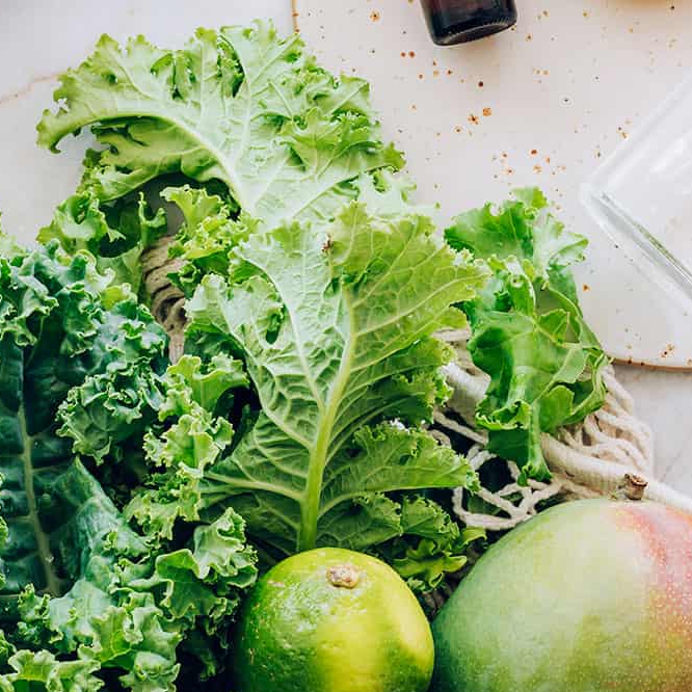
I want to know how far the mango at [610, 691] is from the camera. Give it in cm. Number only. 50.9
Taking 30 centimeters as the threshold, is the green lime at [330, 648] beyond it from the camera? yes
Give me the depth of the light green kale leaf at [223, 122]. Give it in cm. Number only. 57.1
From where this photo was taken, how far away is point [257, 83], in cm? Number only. 57.4
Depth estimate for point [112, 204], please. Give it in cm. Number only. 58.9
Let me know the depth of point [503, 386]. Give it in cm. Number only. 55.7
